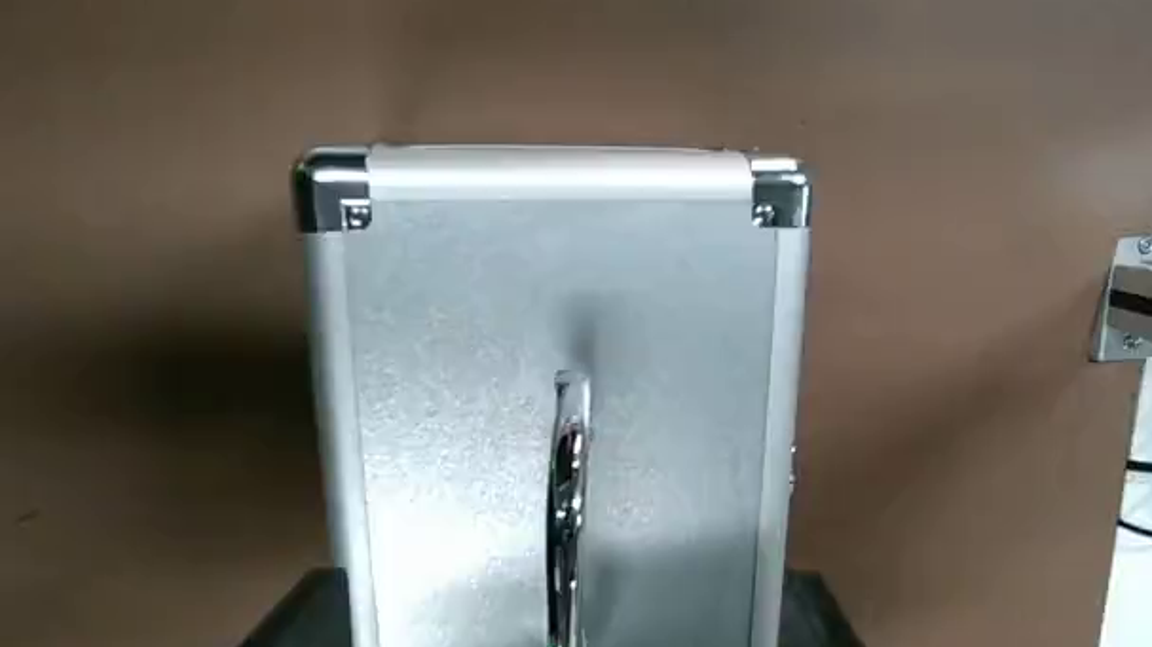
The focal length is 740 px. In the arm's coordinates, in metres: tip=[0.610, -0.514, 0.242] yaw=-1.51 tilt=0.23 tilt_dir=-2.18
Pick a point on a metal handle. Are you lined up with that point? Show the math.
Metal handle: pixel (572, 427)
Spot straight below the gripper: (544, 449)
Gap right in the image ≈ 0.008 m
Gap up in the image ≈ 0.007 m
Image right, in the arm's axes = (cos(yaw), sin(yaw)) = (cos(-1.51), sin(-1.51)) = (0.061, -0.998)
Image up, in the arm's axes = (-sin(yaw), cos(yaw)) = (0.998, 0.061)
Move = gap right · image right + gap up · image up = 0.008 · (0.061, -0.998) + 0.007 · (0.998, 0.061) = (0.007, -0.008) m
Target = tip + move = (0.610, -0.514) + (0.007, -0.008) = (0.617, -0.522) m
Length of the move = √(0.007² + (-0.008)²) = 0.011 m
Lined up (within 0.02 m)? 0.011 < 0.02, so yes
